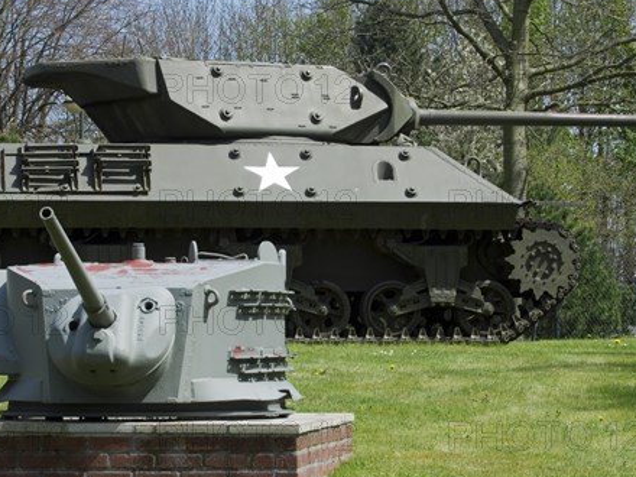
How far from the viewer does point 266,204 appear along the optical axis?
20.7 metres

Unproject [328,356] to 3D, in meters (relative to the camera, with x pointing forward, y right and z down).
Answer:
(18.17, 0.11, 1.23)

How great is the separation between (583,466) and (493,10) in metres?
21.6

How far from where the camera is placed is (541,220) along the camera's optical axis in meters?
22.5

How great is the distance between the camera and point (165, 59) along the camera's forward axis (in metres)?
20.8

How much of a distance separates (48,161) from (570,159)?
25.8 meters

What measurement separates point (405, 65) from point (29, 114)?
8408 mm

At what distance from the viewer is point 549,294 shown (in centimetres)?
2250

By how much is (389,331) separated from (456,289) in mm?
1028

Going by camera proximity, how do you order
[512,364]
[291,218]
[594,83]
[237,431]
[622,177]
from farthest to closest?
[622,177]
[594,83]
[291,218]
[512,364]
[237,431]

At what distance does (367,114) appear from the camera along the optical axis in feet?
70.4

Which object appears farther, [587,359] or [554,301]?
[554,301]

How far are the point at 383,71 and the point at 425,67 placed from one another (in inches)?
440

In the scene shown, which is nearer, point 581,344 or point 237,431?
point 237,431

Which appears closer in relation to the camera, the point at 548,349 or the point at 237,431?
the point at 237,431

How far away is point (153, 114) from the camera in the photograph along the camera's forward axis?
2109 cm

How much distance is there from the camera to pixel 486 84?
102 ft

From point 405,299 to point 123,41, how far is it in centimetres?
1574

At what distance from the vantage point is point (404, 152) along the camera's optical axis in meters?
21.4

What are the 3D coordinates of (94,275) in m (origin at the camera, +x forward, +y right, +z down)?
(9.82, -1.26, 0.21)

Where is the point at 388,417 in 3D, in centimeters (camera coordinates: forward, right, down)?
(1304, 53, 134)

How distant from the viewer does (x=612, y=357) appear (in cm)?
1856

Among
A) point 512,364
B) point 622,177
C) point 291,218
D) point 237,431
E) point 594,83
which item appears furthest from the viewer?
point 622,177
